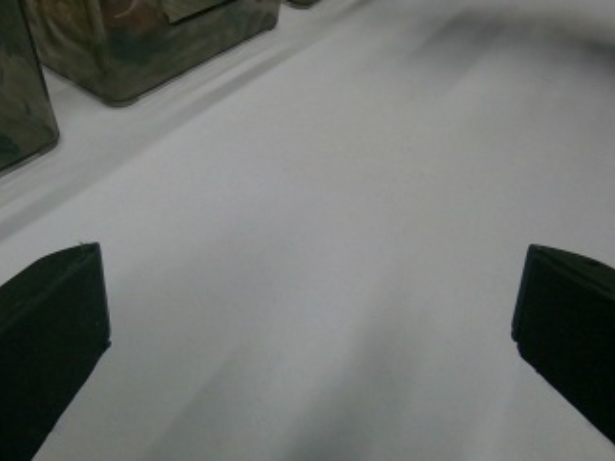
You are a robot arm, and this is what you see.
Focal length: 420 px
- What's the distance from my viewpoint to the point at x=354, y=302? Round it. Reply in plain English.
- The z-distance from the camera to the point at x=354, y=302 is 16 centimeters.
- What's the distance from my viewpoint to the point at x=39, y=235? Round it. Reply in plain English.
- The z-distance from the camera to the point at x=39, y=235 is 15 centimeters.
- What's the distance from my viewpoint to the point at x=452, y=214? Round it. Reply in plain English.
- The z-distance from the camera to the point at x=452, y=214 is 20 centimeters.
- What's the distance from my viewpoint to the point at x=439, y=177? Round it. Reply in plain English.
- The z-distance from the camera to the point at x=439, y=177 is 22 centimeters.
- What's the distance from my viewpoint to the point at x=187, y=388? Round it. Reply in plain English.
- The z-distance from the camera to the point at x=187, y=388 is 13 centimeters.
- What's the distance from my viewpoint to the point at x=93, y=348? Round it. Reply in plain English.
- The z-distance from the camera to the point at x=93, y=348 is 8 centimeters.
